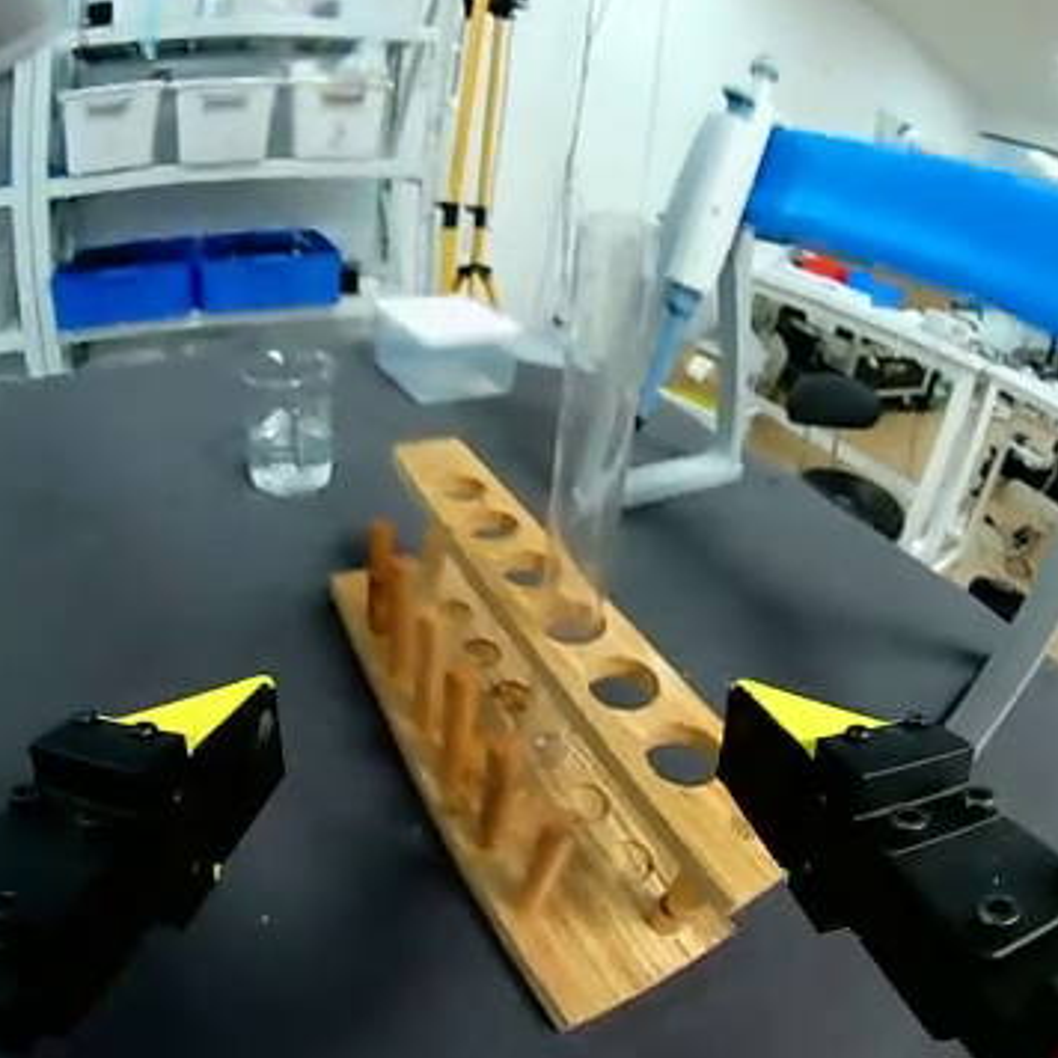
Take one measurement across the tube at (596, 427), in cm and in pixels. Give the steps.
Physical size: about 2.0 cm
Opposite edges: (559, 424), (630, 431)
Apparent size = sqrt((630 - 559)^2 + (431 - 424)^2) = 71 px
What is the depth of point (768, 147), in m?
0.303
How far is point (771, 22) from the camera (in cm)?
254.3
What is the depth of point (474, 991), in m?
0.151
